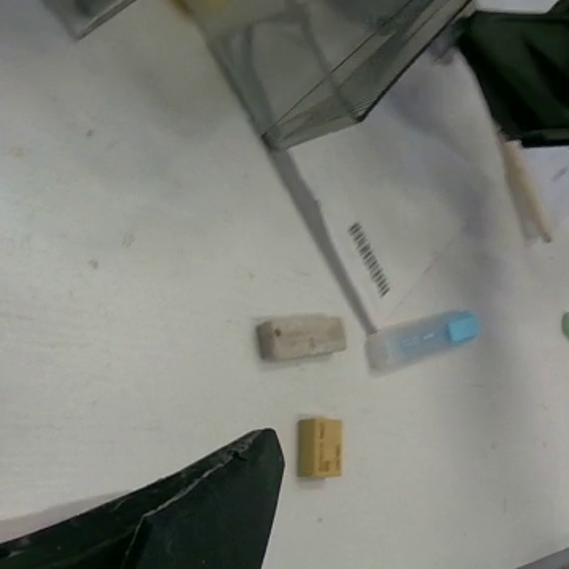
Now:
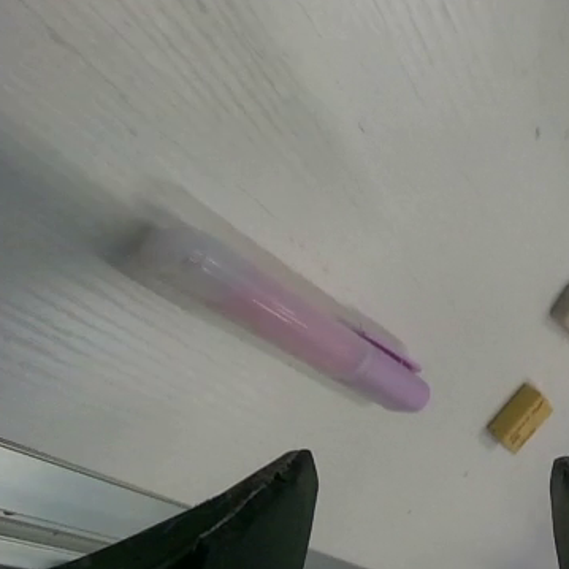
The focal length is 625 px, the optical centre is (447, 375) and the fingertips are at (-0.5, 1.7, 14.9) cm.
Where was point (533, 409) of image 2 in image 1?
[319, 434]
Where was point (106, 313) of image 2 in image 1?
out of view
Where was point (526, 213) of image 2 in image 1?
[151, 319]
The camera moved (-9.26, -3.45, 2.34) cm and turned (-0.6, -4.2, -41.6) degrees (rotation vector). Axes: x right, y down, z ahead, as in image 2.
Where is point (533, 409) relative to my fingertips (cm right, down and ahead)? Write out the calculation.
In image 1: (319, 434)
Lens distortion: small
With the camera's turn undone = (319, 434) rotated by (0.6, 4.2, 41.6) degrees = (358, 345)
Disparity in x = 358 - 533 = -175 px
Pixels from centre = 358 - 447 = -89 px
Depth = (focal length * move right - pixels from centre * move ahead) / disparity = (625 * (-9.26) - (-89) * 2.34) / (-175) = (-5787.5 - (-208.26)) / (-175) = -5579.24 / (-175) = 31.9 cm
Right of the camera = (x - centre x) * depth / focal length = (533 - 447) * 31.9 / 625 = 4.4 cm
Down from the camera = (y - centre y) * depth / focal length = (409 - 375) * 31.9 / 625 = 1.7 cm
Offset = (right, down, depth) - fingertips = (4.4, 1.7, 31.9) - (-0.5, 1.7, 14.9) = (4.9, 0.0, 17.0) cm
Would closing now pinch that exact spot? no
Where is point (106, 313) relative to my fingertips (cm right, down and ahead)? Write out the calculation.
In image 1: out of view, so can't triangulate
Depth by eye ~ 16.6 cm
Right of the camera ~ -9.2 cm
Down from the camera ~ -1.7 cm
Offset = (right, down, depth) - fingertips = (-9.2, -1.7, 16.6) - (-0.5, 1.7, 14.9) = (-8.7, -3.4, 1.7) cm
Would closing now pinch that exact spot? no
